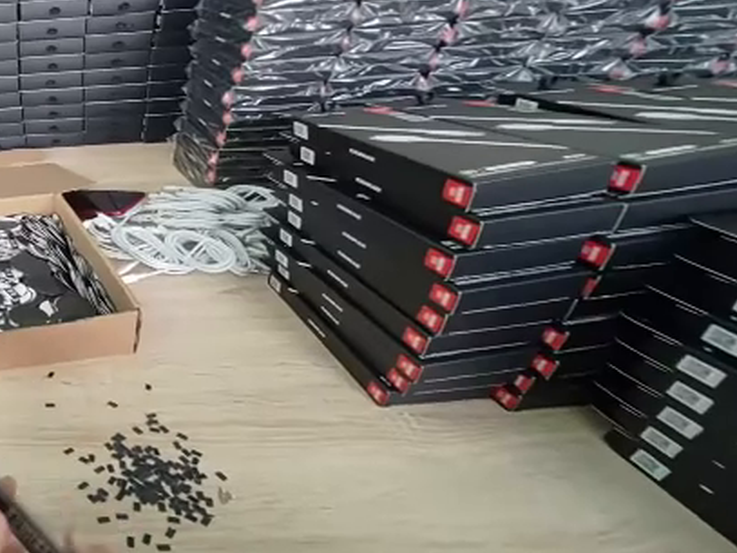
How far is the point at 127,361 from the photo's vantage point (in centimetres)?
50.7

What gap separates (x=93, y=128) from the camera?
2.941 ft

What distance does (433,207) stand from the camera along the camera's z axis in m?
0.452

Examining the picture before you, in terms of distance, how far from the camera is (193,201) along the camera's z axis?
727mm

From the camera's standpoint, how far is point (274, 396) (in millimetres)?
528

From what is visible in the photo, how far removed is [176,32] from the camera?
82.4cm

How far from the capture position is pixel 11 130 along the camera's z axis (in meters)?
0.824

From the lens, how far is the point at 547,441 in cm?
58.1

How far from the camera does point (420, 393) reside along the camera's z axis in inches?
21.38
